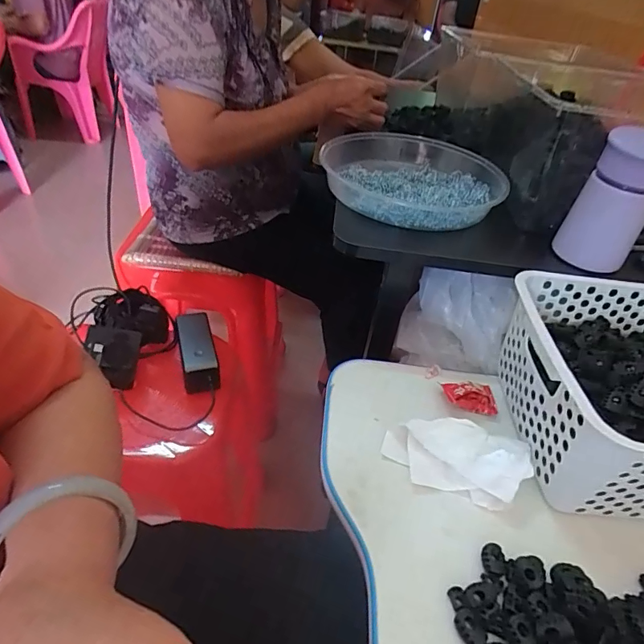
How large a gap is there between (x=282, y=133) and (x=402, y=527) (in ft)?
2.049

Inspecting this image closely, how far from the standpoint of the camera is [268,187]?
0.873 m

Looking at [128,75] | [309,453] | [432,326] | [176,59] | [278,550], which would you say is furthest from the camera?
[309,453]

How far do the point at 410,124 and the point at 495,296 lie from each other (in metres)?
0.532

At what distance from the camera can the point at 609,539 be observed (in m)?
0.357

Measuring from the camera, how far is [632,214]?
463 mm

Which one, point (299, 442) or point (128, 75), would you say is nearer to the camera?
point (128, 75)

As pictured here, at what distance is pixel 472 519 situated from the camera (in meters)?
0.358

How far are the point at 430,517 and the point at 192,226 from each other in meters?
0.677

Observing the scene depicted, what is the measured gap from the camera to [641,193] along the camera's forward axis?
17.59 inches

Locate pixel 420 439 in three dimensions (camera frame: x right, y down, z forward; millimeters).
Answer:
(87, 105, 402)

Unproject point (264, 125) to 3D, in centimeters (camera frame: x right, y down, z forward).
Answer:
(-9.2, -31.3, 72.2)

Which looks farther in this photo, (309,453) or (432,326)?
(309,453)

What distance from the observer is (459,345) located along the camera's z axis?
0.539 meters

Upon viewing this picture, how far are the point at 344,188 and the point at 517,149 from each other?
28.8cm

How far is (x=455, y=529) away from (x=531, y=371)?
154mm

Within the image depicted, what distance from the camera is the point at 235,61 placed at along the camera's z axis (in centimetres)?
76.9

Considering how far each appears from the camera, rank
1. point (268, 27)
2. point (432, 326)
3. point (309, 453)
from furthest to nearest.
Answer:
point (309, 453)
point (268, 27)
point (432, 326)

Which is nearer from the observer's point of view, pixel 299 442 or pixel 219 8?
pixel 219 8

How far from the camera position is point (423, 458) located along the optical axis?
39.4 centimetres

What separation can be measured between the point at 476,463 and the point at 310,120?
0.591m

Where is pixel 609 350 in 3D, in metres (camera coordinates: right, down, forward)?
(0.264, 0.026, 0.415)

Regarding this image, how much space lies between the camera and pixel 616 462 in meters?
0.311
